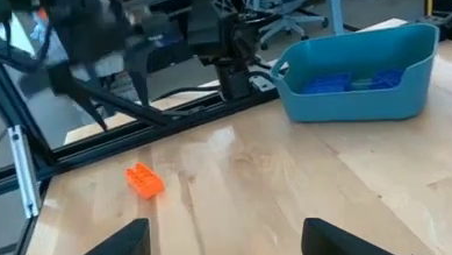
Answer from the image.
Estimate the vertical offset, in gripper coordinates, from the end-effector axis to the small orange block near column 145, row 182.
Shift 142 mm down.
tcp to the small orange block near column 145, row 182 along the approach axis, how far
Around 376 mm to go.
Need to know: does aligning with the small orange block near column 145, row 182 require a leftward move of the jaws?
yes
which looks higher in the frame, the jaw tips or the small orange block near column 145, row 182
In the frame, the small orange block near column 145, row 182 appears higher than the jaw tips.
